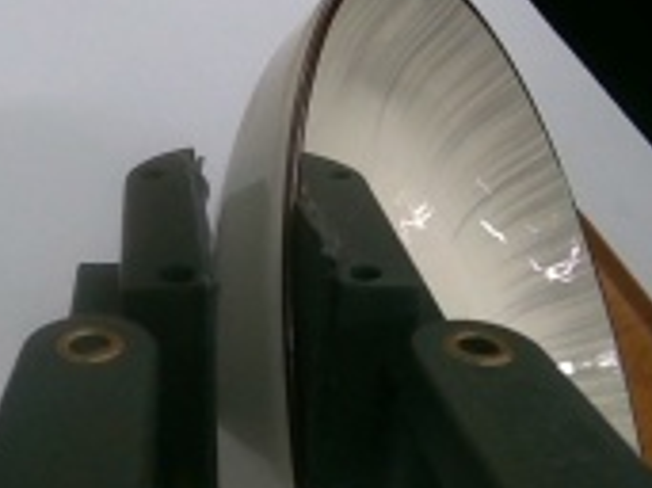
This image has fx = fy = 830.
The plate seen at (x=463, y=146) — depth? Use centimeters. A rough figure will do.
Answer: 21 cm.
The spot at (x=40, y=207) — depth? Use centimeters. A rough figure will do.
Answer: 30 cm.
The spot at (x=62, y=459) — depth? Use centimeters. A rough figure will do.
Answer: 6 cm.
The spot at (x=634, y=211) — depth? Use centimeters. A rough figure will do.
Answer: 61 cm.
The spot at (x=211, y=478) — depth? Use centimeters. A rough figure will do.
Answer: 9 cm.
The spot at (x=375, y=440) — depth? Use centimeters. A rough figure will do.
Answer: 9 cm.
